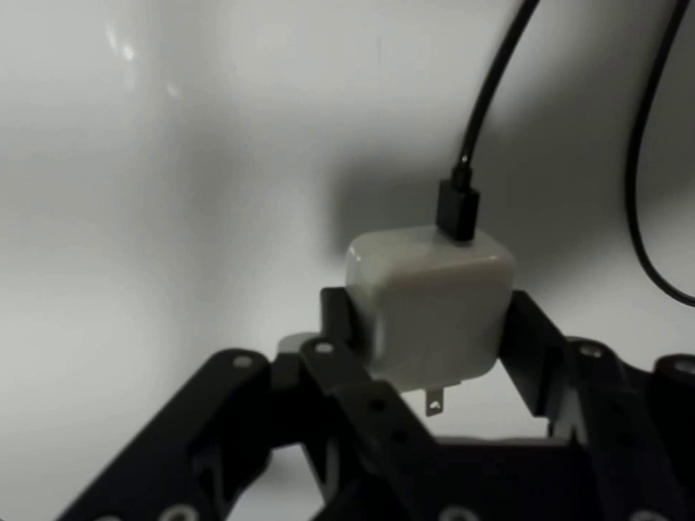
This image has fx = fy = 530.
need distance the surface at [56, 179] to the surface at [371, 61]
[A] 10.9cm
[B] 20.9cm
[C] 3.0cm
[D] 5.7cm
A
What's the depth to the surface at [56, 179]?
[A] 16.8cm
[B] 29.6cm
[C] 9.5cm
A
Measure the surface at [526, 467] to the surface at [34, 362], straight line.
[A] 18.1cm
[B] 31.2cm
A
Between the surface at [526, 467] and the surface at [34, 362], which is further from where the shot was taken?
[A] the surface at [34, 362]
[B] the surface at [526, 467]
A
From the camera, how far is the surface at [601, 184]?
[A] 22.9cm
[B] 45.6cm
A
Range to the surface at [397, 220]?
[A] 12.6cm
[B] 21.0cm
B
Camera-to-surface at [441, 369] range?
[A] 8.5cm
[B] 16.0cm
B
